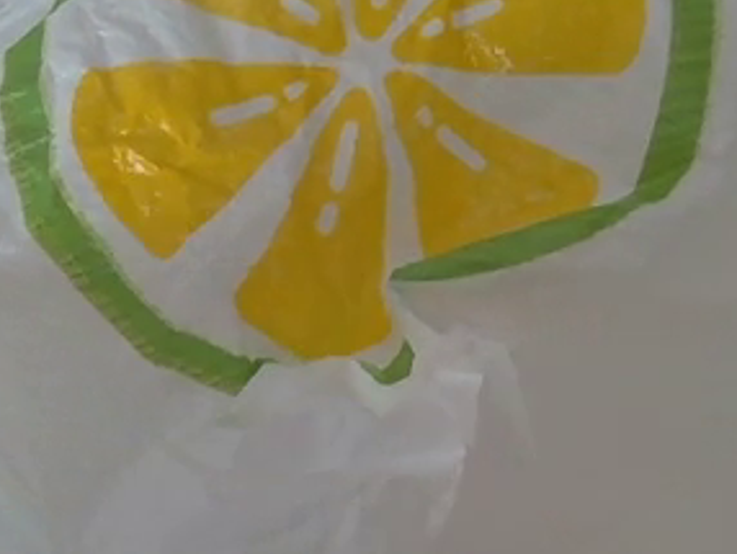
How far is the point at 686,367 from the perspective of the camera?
0.253 metres

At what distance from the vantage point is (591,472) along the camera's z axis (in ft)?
0.880

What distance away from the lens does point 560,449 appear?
0.275 m

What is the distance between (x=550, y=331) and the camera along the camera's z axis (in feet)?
0.905

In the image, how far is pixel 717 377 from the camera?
0.812 feet

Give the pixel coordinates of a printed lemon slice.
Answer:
(369, 104)

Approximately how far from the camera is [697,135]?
0.246m

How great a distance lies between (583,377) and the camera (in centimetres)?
27.1

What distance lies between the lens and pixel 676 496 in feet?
0.828
